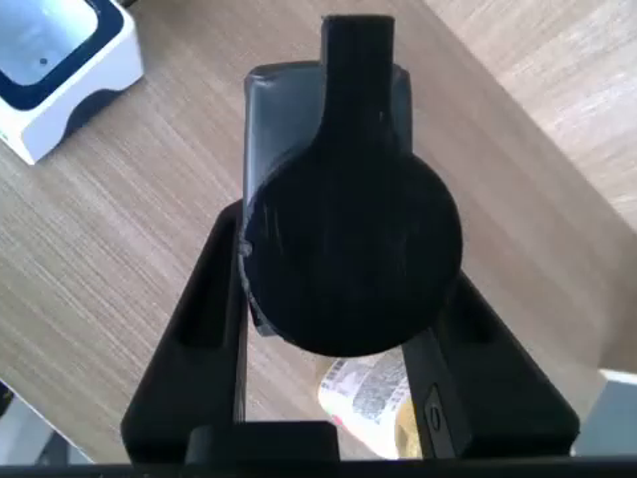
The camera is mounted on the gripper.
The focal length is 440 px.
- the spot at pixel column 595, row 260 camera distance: 44.2 cm
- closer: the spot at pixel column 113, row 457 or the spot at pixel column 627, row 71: The spot at pixel column 113, row 457
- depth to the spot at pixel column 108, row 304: 29.9 cm
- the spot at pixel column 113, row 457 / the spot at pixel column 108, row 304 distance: 10.4 cm
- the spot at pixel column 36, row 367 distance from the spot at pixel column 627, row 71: 50.3 cm
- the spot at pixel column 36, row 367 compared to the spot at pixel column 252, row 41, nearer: The spot at pixel column 36, row 367
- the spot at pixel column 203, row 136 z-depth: 34.1 cm
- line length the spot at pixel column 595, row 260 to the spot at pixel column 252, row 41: 38.0 cm
